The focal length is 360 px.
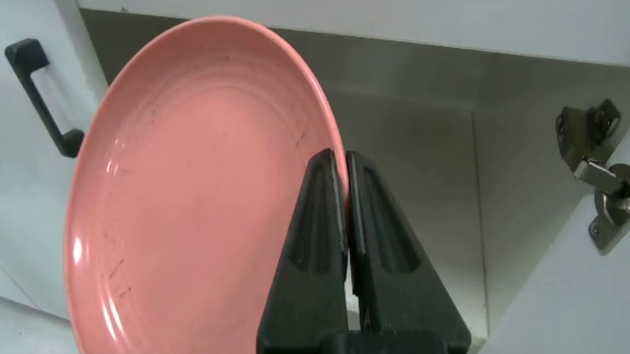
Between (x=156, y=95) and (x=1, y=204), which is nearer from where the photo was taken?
(x=156, y=95)

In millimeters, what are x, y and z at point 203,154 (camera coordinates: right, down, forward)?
(-57, -12, 179)

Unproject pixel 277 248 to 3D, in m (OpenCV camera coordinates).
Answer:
(-0.016, 0.031, 0.151)

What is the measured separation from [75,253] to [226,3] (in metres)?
0.17

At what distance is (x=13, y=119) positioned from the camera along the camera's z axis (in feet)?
1.05

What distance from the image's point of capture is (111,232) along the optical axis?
0.665 ft

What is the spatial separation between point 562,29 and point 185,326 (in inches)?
9.22

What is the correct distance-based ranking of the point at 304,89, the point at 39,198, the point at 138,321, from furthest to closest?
1. the point at 39,198
2. the point at 138,321
3. the point at 304,89

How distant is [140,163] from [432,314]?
0.590 feet

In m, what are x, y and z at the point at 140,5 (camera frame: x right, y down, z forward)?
(-0.111, -0.109, 0.221)

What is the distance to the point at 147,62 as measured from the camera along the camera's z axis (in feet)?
0.58

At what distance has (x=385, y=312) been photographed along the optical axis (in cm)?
7.0

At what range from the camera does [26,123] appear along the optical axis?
318 millimetres

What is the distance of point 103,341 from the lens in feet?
0.60

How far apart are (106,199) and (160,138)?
0.05 m

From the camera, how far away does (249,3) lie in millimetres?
200

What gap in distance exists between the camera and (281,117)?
15.4 centimetres

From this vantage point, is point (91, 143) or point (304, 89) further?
point (91, 143)

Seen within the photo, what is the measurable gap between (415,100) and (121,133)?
65.0 centimetres

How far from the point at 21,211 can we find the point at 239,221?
1.385 ft

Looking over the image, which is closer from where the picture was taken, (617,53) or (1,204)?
(617,53)

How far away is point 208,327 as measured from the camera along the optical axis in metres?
0.17

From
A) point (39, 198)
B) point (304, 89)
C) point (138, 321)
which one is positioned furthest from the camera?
point (39, 198)
